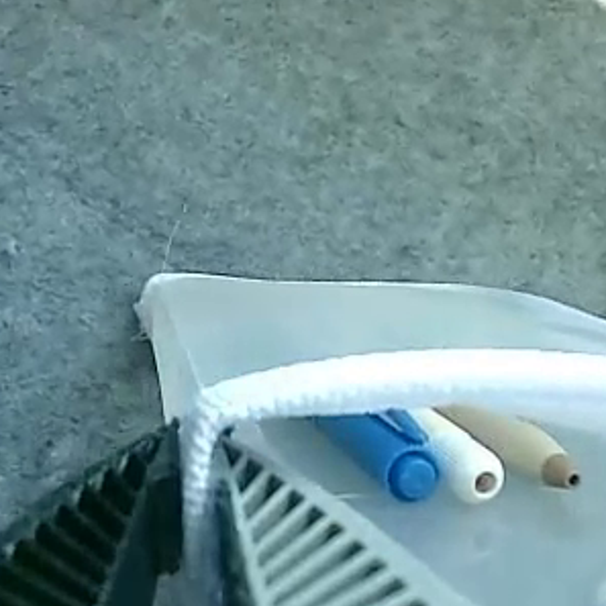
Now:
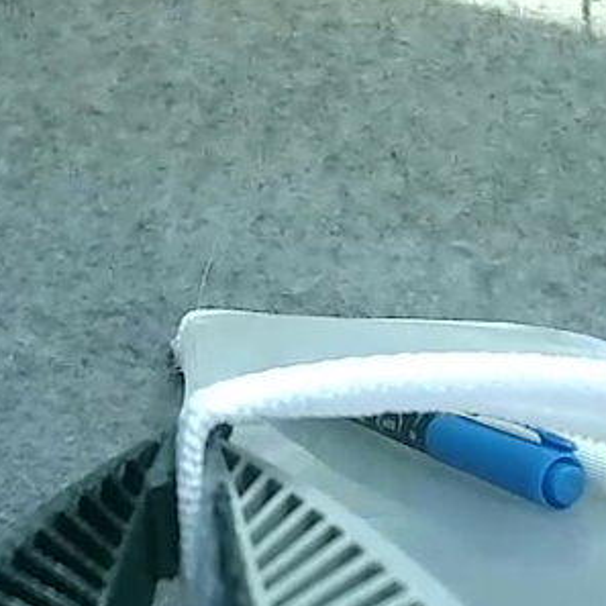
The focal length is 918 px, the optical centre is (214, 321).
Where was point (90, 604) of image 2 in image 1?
on the gripper
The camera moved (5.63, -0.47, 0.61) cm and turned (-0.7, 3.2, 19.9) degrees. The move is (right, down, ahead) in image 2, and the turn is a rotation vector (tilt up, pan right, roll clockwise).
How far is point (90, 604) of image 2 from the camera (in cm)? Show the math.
Same point in image 1: it moves with the camera, so can't triangulate
Estimated depth ≈ 10.2 cm
